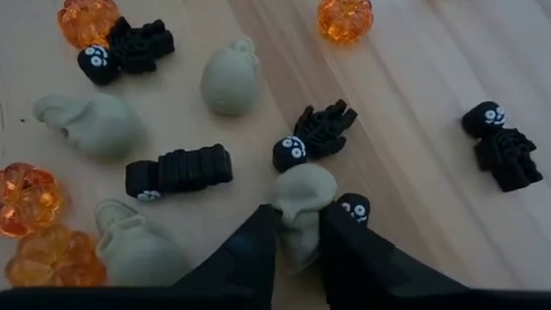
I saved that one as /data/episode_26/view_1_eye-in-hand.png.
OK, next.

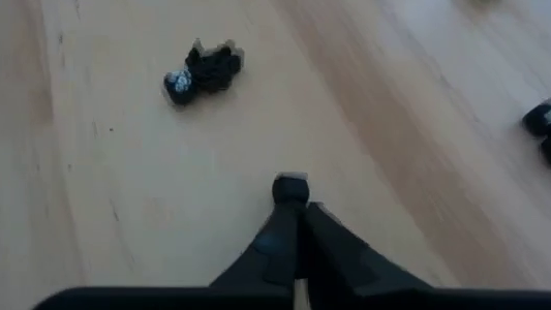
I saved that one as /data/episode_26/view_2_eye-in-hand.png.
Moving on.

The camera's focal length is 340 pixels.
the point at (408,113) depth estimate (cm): 14
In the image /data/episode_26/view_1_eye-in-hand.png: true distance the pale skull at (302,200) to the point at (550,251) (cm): 10
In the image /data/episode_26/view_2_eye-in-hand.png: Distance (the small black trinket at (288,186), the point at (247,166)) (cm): 2
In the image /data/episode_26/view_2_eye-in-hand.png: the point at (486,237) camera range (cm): 12
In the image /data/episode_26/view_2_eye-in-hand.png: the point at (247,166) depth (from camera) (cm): 13
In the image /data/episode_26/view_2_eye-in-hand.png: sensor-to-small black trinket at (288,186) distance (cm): 12
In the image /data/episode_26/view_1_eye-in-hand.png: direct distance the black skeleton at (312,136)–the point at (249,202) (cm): 3
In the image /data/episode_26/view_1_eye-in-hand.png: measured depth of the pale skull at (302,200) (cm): 11
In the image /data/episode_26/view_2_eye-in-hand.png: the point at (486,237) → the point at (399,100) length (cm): 6
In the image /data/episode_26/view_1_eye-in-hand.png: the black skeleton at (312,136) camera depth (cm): 12
